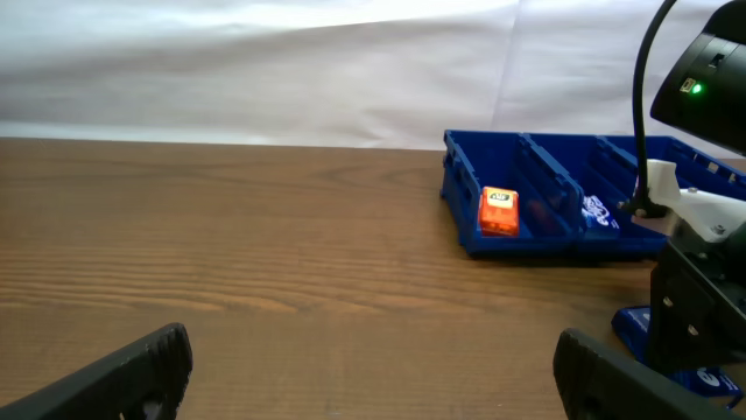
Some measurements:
Fingertips: closer than 59 centimetres to the blue pack at 705,380? Yes or no?
=> Yes.
What advance is still needed to bring the fingertips level with the orange candy (centimetres)? Leave out the unit.
=> 29.3
How far left/right must the TCP travel to sit in line with the orange candy (centimetres)?
=> right 12.0
